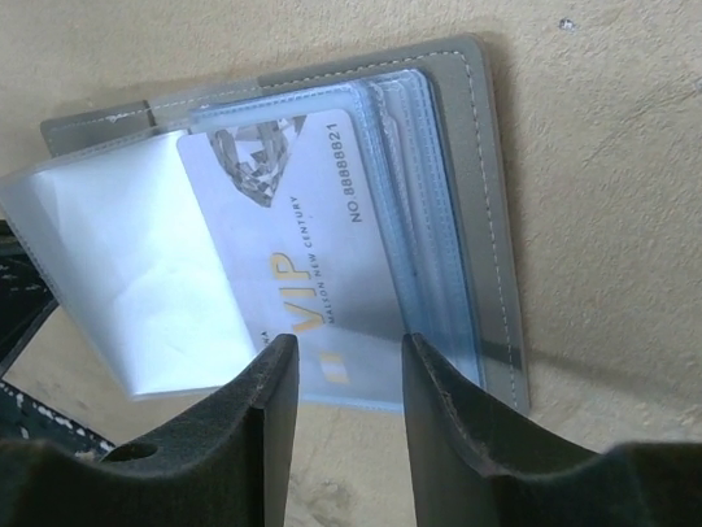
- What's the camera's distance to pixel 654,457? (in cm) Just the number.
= 3.3
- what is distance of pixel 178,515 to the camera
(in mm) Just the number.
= 49
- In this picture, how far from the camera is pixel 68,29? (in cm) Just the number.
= 18.1
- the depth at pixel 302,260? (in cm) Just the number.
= 15.6
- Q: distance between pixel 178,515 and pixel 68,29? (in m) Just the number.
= 0.180
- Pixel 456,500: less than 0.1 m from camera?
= Yes.
